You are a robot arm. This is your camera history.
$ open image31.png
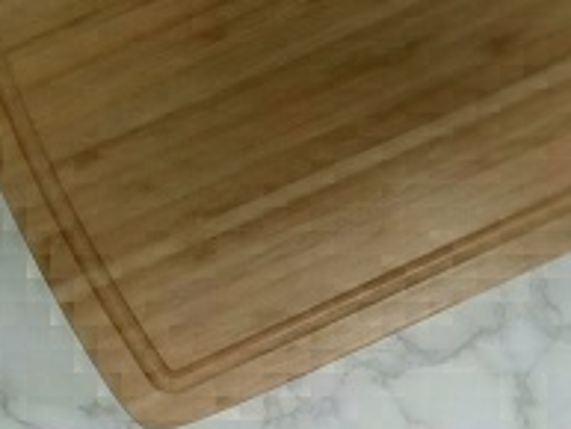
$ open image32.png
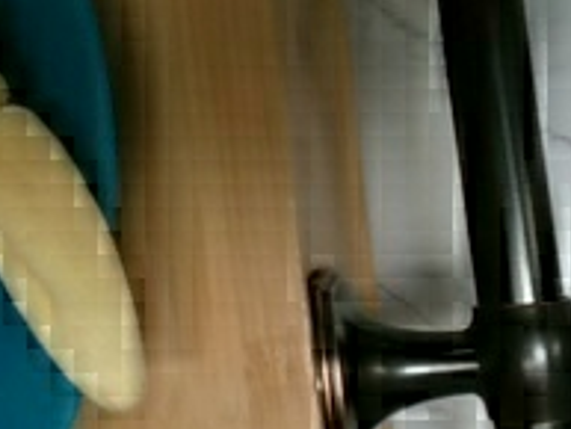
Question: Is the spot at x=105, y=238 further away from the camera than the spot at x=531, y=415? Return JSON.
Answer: {"answer": false}

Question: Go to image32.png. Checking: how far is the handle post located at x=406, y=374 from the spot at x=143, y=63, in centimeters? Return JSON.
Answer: {"answer_cm": 9.6}

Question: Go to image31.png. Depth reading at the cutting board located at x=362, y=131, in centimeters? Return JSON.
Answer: {"answer_cm": 39.9}

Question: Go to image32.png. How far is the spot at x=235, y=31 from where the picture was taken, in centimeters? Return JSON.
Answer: {"answer_cm": 18.9}

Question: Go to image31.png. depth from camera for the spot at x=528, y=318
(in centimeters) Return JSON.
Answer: {"answer_cm": 40.3}

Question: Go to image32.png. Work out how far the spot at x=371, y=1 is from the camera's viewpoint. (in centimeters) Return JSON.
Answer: {"answer_cm": 31.8}

